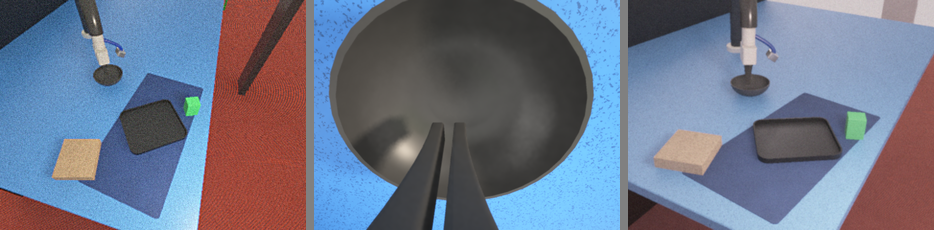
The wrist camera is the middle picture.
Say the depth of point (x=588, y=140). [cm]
16.2 cm.

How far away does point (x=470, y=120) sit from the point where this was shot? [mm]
143 mm.

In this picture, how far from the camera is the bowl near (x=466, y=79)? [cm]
12.4 cm.

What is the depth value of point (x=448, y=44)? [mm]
109 mm.

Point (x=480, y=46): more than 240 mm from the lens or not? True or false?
False.

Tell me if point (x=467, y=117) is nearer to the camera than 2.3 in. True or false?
False.

